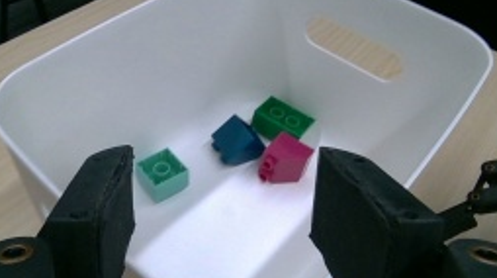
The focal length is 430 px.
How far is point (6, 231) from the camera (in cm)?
32.4
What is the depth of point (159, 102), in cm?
33.3
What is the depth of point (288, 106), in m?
0.390
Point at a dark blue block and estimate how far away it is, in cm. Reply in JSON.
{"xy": [237, 143], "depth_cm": 36.0}
